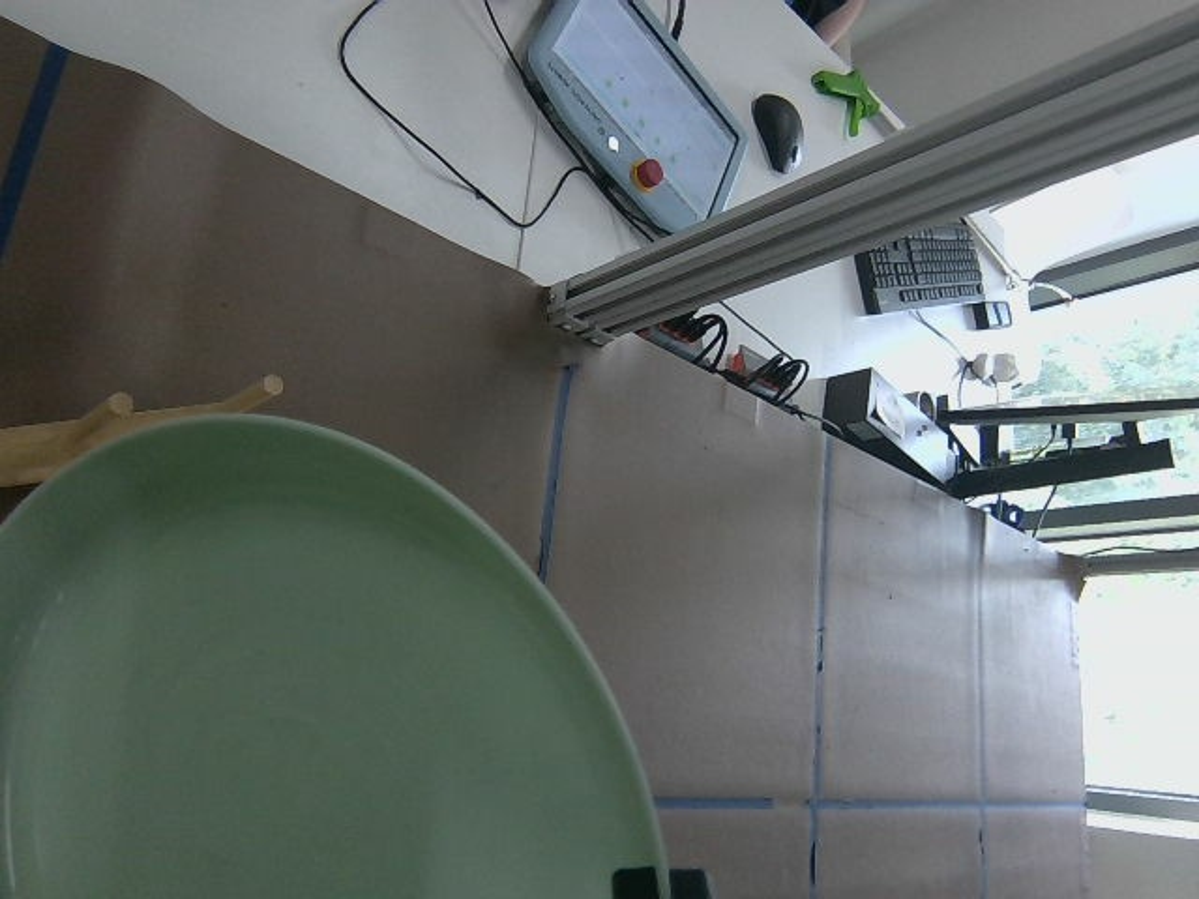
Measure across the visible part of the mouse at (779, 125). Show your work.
Actual size ≈ 10.2 cm
Edges: (767, 94), (795, 166)
Size in the image = √((795 - 767)² + (166 - 94)²) = 77 px
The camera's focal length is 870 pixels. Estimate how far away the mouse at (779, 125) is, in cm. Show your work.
Distance = focal length · actual size / size in the image = 870 · 10.2 / 77 = 115.2 cm
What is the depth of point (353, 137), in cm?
74.3
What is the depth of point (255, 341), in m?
0.549
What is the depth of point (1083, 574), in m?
1.513
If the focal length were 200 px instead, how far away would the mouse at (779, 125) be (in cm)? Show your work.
Distance = focal length · actual size / size in the image = 200 · 10.2 / 77 = 26.5 cm
